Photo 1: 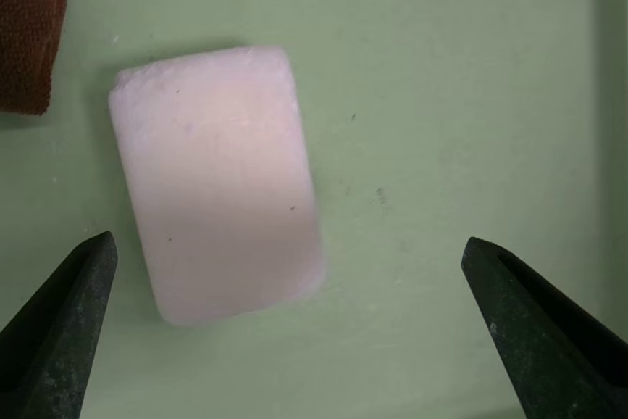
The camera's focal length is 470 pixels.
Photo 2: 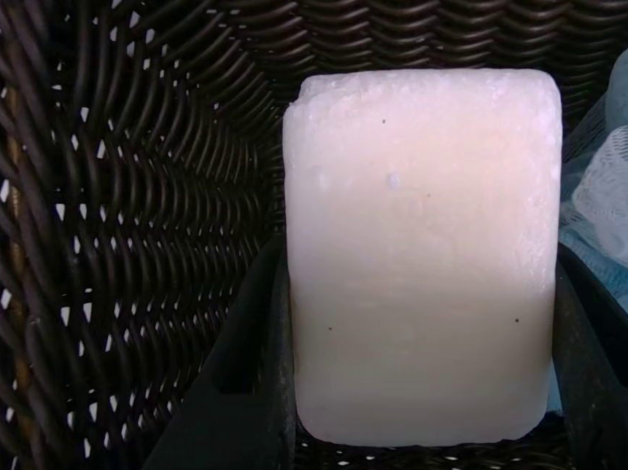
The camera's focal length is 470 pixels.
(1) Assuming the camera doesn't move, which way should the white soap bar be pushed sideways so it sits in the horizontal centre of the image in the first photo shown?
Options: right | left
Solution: right
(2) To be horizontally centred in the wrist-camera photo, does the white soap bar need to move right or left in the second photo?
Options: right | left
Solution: left
